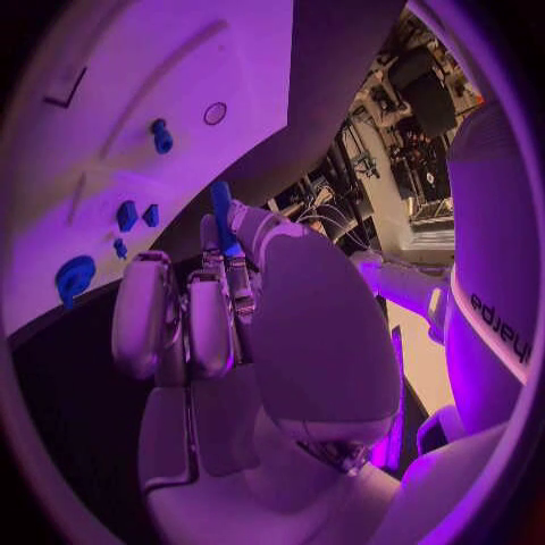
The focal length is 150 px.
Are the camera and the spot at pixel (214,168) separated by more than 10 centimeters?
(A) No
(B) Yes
B
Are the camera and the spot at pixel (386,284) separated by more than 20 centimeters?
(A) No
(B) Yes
B
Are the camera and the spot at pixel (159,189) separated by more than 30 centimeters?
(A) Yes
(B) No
B
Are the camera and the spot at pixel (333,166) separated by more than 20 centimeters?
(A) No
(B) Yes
B
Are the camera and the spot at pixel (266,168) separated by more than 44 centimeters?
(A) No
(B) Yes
A
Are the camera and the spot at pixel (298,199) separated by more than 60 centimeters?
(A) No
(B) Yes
B
